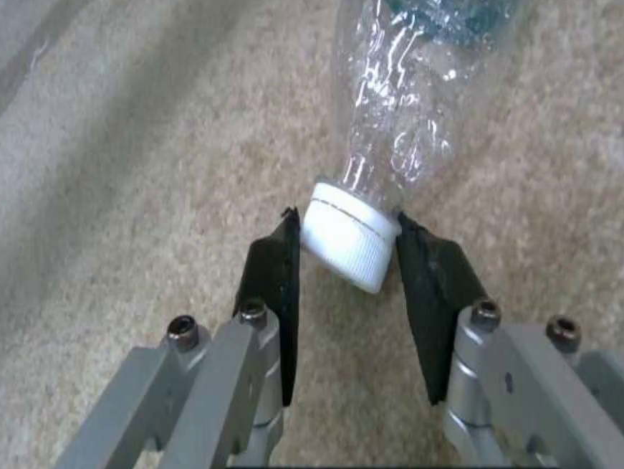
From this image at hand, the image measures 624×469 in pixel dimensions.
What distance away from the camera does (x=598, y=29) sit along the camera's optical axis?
13.2cm

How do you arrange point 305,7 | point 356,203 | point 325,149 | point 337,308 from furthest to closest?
point 305,7, point 325,149, point 337,308, point 356,203

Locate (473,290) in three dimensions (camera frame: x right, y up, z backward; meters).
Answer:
(0.041, -0.011, -0.087)

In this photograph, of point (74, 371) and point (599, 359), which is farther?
point (74, 371)

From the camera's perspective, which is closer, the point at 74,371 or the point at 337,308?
the point at 337,308

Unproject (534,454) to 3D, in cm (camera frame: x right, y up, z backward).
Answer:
(4.0, -3.0, -6.1)

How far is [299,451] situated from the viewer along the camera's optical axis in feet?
0.403

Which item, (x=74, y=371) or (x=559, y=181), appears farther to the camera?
(x=74, y=371)

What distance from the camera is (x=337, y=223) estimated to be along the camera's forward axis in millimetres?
110

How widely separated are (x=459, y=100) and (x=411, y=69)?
20mm

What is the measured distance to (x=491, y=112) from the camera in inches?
5.38

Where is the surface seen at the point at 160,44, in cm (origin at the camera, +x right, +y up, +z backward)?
(-10.3, 9.6, -23.6)

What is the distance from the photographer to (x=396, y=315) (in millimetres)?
125

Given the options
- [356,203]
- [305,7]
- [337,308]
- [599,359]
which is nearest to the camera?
[599,359]

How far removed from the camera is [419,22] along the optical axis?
11.4 cm

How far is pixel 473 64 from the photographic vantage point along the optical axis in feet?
0.393

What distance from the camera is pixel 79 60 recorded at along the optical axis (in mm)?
269

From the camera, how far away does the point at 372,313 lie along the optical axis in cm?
12.9

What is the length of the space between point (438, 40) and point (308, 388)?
0.102 meters

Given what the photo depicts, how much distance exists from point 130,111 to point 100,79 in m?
0.049

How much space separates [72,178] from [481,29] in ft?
0.783

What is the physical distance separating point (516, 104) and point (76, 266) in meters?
0.229

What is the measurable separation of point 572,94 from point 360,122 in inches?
3.27
